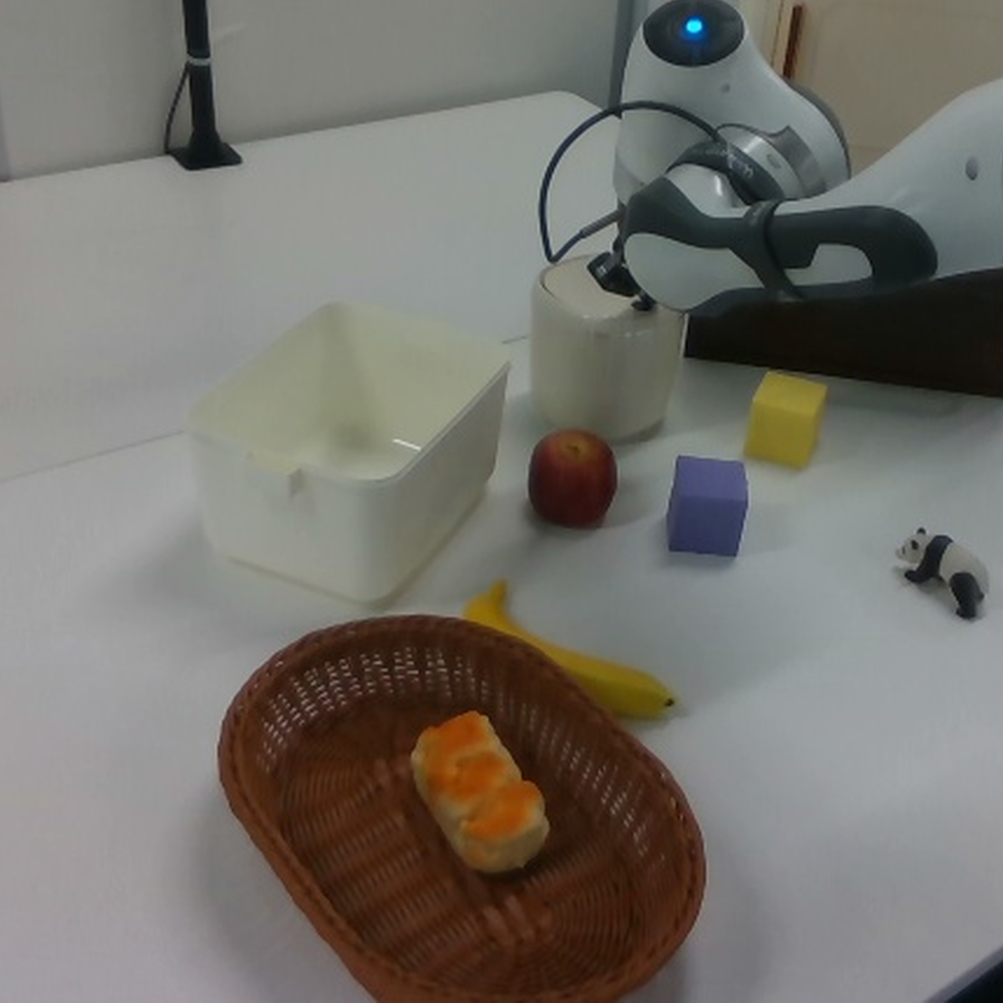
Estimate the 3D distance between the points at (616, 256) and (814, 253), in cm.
35.1
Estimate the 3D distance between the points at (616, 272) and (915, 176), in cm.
42.6
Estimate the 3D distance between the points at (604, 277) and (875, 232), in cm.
40.1
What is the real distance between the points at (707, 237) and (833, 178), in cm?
12.8
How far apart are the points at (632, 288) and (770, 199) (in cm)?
28.8
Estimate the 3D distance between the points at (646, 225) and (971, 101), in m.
0.23
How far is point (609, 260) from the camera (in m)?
1.20
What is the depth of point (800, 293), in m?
0.90
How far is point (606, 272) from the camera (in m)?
1.20
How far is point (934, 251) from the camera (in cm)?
82.6
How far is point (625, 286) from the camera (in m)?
1.23
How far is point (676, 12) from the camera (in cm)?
98.1
